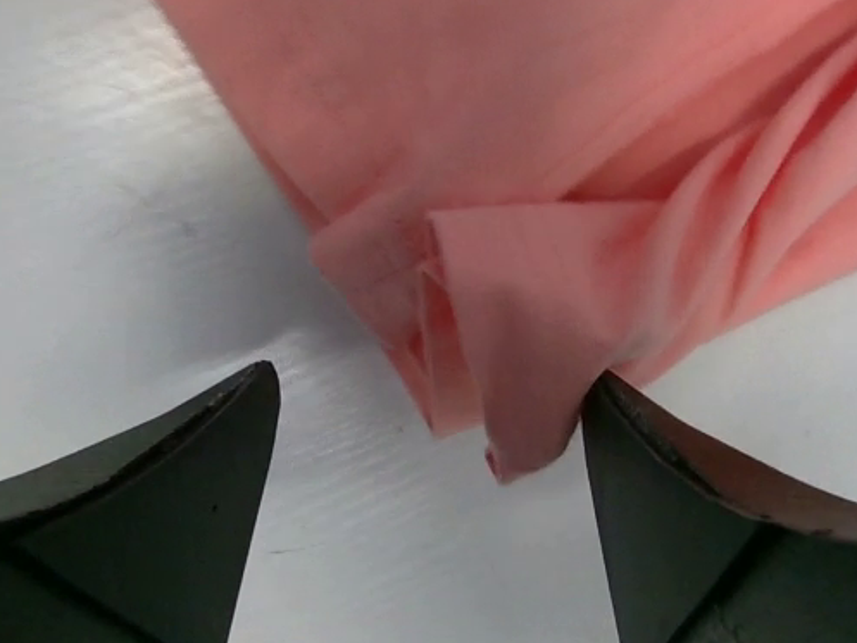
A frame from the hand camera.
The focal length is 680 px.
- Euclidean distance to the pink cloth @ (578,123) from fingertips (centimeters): 7.1
